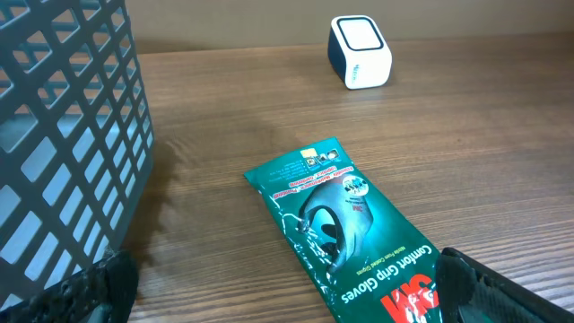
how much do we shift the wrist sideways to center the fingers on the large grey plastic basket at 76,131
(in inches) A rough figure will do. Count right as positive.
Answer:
-6
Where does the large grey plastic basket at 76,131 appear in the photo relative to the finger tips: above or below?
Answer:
above
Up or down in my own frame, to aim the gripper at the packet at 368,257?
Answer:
down
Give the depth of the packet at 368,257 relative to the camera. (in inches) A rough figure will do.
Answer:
11
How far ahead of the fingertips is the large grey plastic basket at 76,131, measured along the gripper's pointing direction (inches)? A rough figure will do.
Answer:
4
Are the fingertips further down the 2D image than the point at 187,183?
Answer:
yes
